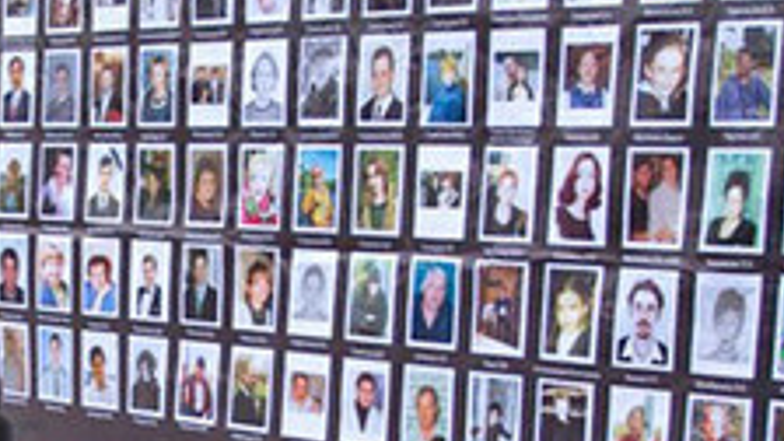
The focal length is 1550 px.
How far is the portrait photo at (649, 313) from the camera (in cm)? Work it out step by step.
Endpoints: (648, 269), (641, 370)
Actual size ≈ 28.4 cm
Size in pixels = √((648 − 641)² + (370 − 269)²) = 101 px
Distance from the camera = focal length × actual size ÷ size in pixels = 1550 × 28.4 ÷ 101 = 435.8 cm
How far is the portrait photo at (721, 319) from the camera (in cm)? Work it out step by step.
Endpoints: (729, 273), (721, 377)
Actual size ≈ 28.1 cm
Size in pixels = √((729 − 721)² + (377 − 273)²) = 104 px
Distance from the camera = focal length × actual size ÷ size in pixels = 1550 × 28.1 ÷ 104 = 418.8 cm
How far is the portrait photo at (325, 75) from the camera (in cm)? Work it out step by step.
Endpoints: (322, 36), (322, 126)
Actual size ≈ 28.6 cm
Size in pixels = 126 − 36 = 90 px
Distance from the camera = focal length × actual size ÷ size in pixels = 1550 × 28.6 ÷ 90 = 492.6 cm
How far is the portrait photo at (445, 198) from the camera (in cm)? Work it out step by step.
Endpoints: (443, 145), (439, 240)
Actual size ≈ 28.6 cm
Size in pixels = √((443 − 439)² + (240 − 145)²) = 95 px
Distance from the camera = focal length × actual size ÷ size in pixels = 1550 × 28.6 ÷ 95 = 466.6 cm
